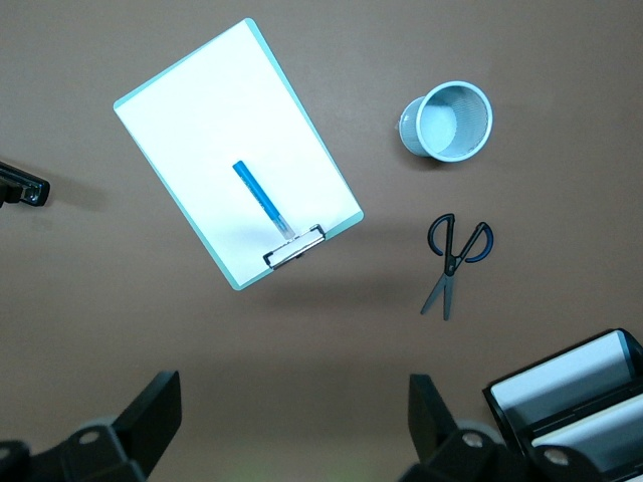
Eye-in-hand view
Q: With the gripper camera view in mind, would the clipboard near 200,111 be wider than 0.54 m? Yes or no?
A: no
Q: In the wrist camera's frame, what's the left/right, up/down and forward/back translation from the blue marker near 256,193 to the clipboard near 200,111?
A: 0.075 m left, then 0.110 m up, then 0.011 m back
